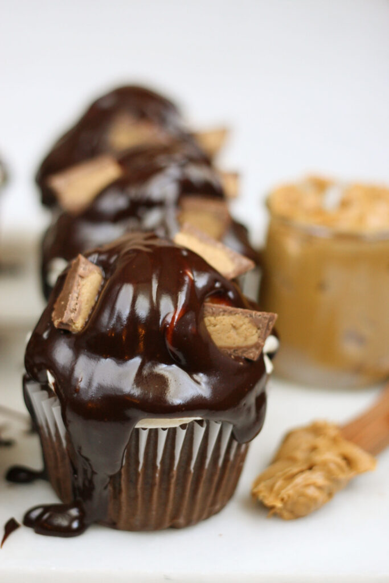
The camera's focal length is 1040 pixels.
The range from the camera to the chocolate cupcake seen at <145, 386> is 11 inches.
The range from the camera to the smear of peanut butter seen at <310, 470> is 12 inches.
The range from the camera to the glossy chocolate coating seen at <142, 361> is 11 inches.
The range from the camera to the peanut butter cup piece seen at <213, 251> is 12 inches.
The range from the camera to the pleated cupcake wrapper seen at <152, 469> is 12 inches.
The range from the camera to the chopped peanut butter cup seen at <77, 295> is 11 inches.
